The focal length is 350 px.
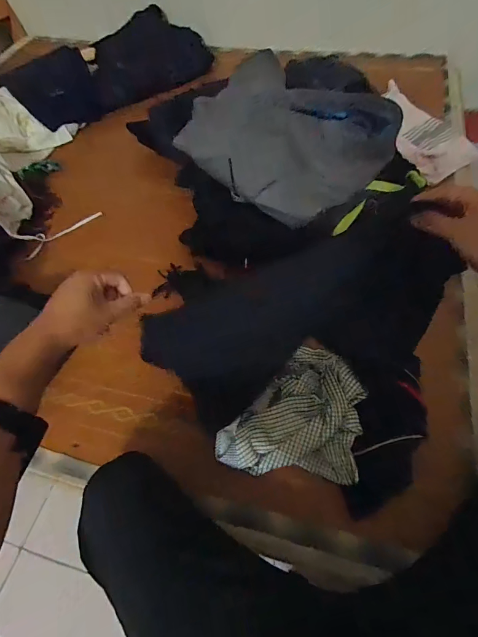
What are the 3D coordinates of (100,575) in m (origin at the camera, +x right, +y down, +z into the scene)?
(-0.195, 0.363, 0.498)

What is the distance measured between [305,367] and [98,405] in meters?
0.421

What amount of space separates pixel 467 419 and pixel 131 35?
181.0 centimetres

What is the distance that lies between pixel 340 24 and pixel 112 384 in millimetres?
1896

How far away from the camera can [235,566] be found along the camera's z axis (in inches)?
18.53

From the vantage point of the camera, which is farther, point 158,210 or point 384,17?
point 384,17

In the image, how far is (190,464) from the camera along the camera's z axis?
65.5 centimetres

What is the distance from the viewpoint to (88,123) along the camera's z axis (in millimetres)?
1318

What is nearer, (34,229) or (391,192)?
(391,192)

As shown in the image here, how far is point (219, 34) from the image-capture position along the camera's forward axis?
1814 mm

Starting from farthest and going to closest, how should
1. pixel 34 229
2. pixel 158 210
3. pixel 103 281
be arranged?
1. pixel 158 210
2. pixel 34 229
3. pixel 103 281

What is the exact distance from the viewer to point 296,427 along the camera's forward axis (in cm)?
63.0

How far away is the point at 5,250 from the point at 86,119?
68.1 centimetres

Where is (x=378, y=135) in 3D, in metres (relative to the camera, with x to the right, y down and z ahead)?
(0.341, -0.447, 0.861)

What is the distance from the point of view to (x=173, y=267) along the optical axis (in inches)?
36.50

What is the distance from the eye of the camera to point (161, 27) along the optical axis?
1473 millimetres

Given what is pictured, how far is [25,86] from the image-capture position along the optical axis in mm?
1258

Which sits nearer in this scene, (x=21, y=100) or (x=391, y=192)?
(x=391, y=192)

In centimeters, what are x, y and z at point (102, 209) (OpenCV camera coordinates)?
(-42.0, -33.6, 109.0)

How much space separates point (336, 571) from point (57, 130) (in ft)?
4.920

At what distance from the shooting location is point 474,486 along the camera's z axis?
1.946 ft

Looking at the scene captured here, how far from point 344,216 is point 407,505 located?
2.116 ft

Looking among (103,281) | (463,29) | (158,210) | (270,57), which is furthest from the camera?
(463,29)
